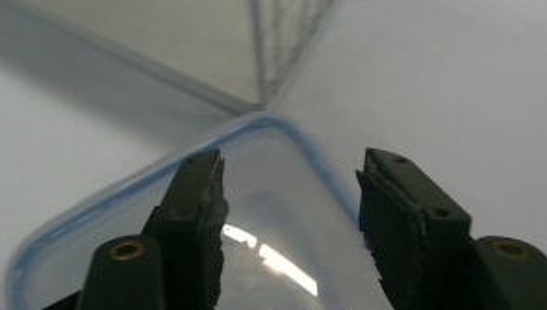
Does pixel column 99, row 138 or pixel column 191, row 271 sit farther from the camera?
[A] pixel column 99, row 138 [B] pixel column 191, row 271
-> A
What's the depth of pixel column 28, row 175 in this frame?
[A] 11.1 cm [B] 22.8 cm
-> B
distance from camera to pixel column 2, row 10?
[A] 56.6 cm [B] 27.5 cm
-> B
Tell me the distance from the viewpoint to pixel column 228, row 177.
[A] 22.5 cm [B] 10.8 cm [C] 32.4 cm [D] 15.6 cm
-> A
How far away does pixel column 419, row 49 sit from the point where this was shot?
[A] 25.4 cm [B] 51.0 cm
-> A
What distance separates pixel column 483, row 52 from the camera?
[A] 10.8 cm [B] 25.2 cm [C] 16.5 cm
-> B
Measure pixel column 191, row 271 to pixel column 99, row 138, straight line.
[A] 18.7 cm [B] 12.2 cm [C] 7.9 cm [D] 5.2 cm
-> A
